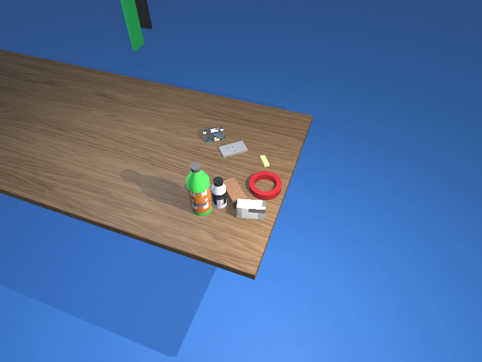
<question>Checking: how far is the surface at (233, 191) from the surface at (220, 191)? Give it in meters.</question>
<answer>0.07 m</answer>
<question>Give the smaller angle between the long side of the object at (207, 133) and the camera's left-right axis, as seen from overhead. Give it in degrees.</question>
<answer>15 degrees</answer>
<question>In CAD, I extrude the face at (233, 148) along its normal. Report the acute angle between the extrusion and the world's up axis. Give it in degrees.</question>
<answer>1 degree</answer>
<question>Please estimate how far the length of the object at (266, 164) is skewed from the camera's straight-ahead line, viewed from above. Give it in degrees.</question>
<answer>16 degrees</answer>
